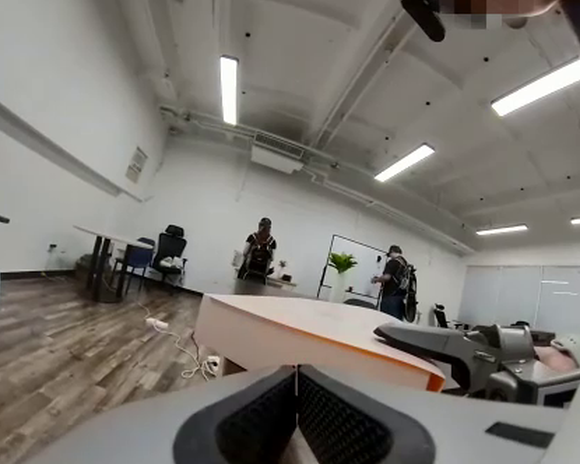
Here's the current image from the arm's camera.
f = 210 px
Query: Depth comparison between point (250, 136) and point (133, 296): which is farther?
A. point (133, 296) B. point (250, 136)
Result: B.
Query: How far away from the viewer does point (403, 113) sit?
A. 142 centimetres B. 1237 centimetres C. 601 centimetres D. 292 centimetres
Result: D.
Query: Estimate depth: point (433, 347).
A. 30 centimetres B. 15 centimetres
Result: B.
Query: In this picture, how far from the camera is point (154, 192)?
A. 218 centimetres B. 669 centimetres C. 382 centimetres
Result: C.
Query: distance from camera to point (200, 280)?
A. 101 centimetres B. 244 centimetres C. 157 centimetres D. 379 centimetres
Result: D.
